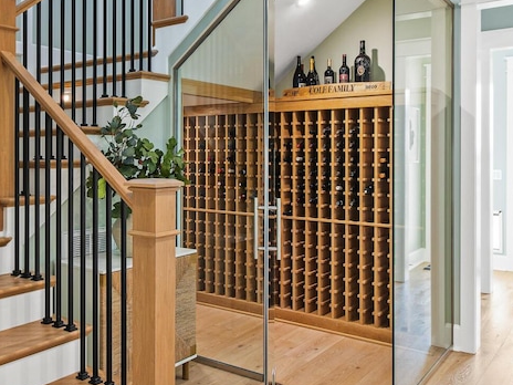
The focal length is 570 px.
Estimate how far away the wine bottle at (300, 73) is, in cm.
457.0
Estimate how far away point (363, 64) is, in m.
4.316
